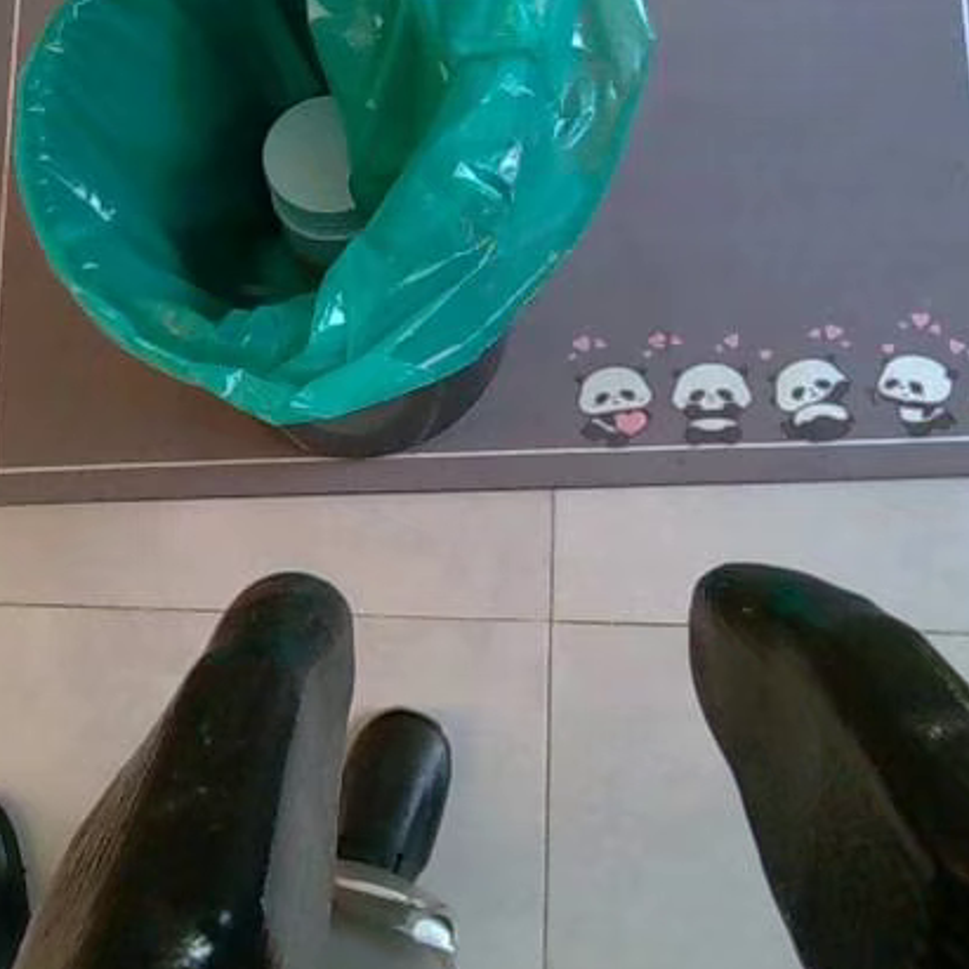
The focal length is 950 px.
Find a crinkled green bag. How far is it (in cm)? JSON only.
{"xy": [486, 97], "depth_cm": 37.7}
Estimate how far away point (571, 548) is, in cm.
63.0
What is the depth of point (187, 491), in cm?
65.7
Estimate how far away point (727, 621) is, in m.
0.092
